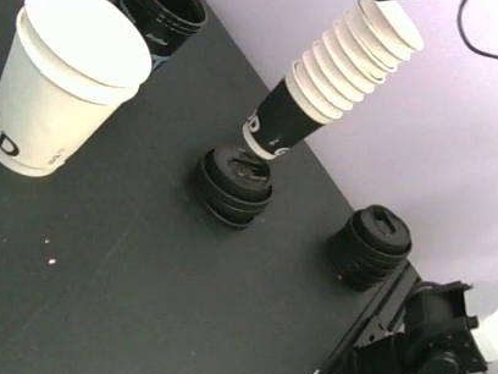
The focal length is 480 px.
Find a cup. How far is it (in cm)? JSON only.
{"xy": [66, 78], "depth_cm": 31.1}
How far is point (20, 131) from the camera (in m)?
0.352
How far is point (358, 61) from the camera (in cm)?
52.1
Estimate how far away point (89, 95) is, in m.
0.322
